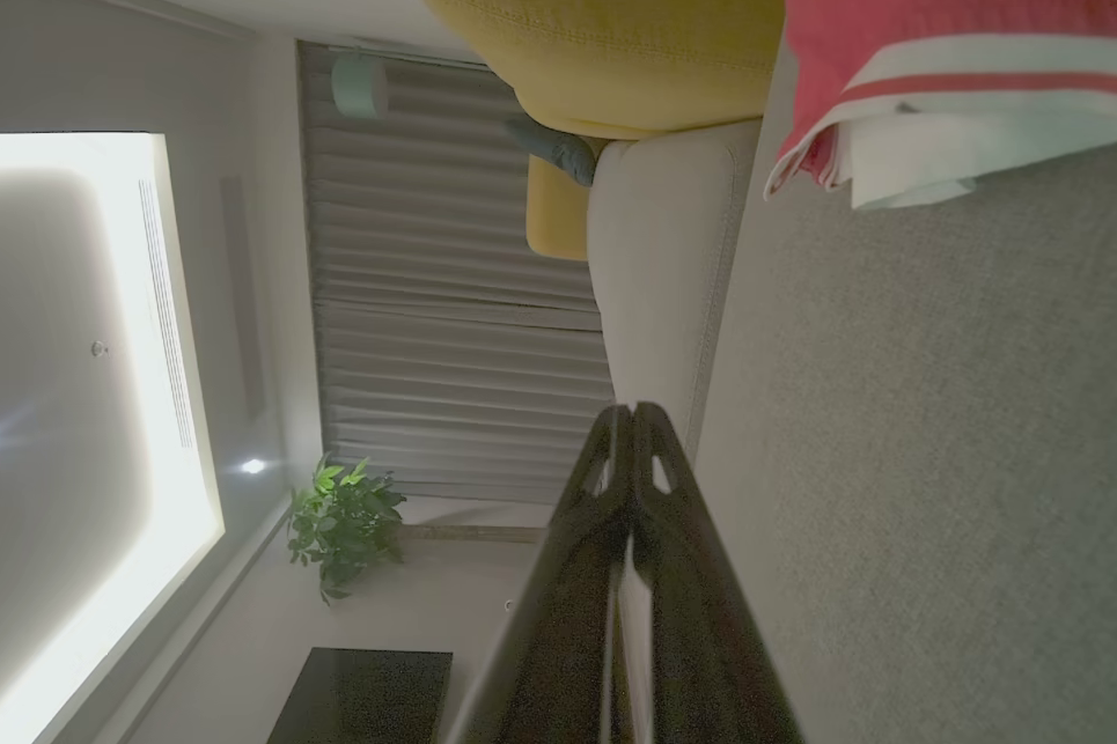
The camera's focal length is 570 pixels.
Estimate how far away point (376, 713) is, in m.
2.638
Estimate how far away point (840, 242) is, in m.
0.235
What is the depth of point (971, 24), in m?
0.109
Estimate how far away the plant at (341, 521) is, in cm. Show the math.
True size ≈ 70.8 cm
Edge pixels: (292, 555), (390, 489)
Apparent size = √((390 - 292)² + (555 - 489)²) = 118 px
Depth = focal length · true size / apparent size = 570 · 70.8 / 118 = 342.0 cm
